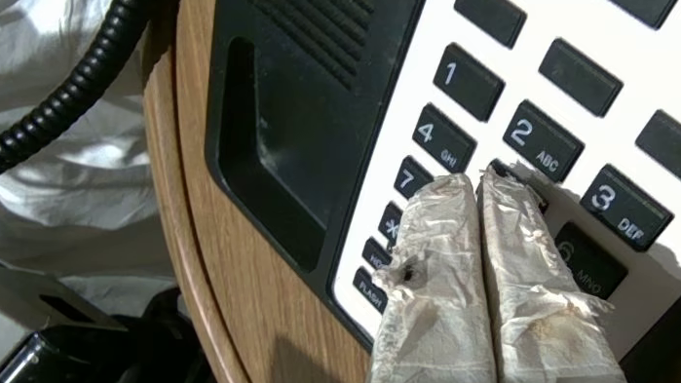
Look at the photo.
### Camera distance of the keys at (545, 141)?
117 millimeters

